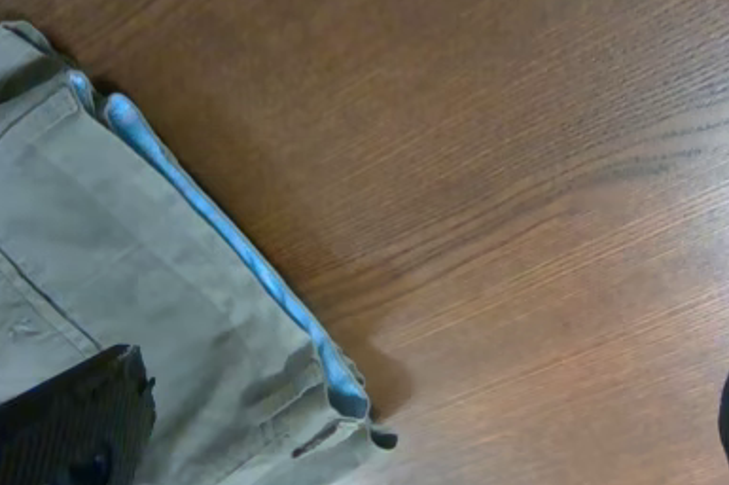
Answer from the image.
Q: does the gripper need to shift right to line up with the khaki garment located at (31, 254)
A: no
Q: From the fingertips, how far forward (along the gripper axis) is the khaki garment? Give it in millimeters.
A: approx. 200 millimetres
